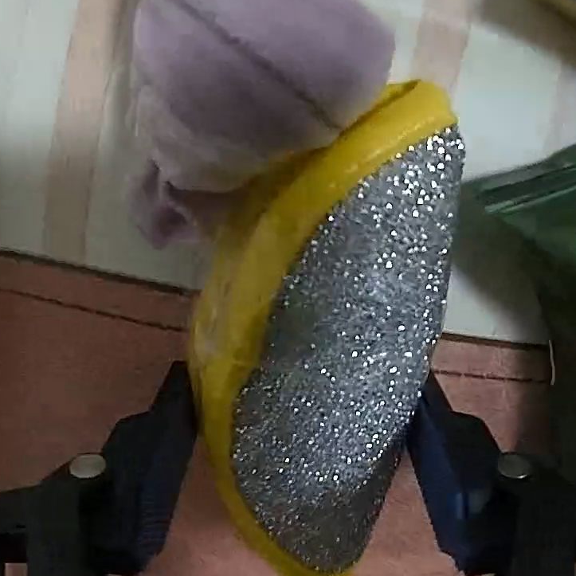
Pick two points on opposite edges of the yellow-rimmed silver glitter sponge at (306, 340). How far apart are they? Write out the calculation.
Real span ≈ 4.6 cm
Edges: (193, 312), (428, 371)
Apparent span = √((428 − 193)² + (371 − 312)²) = 242 px
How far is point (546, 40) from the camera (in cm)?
9.3
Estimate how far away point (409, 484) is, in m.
0.120
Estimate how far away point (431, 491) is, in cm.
7.9
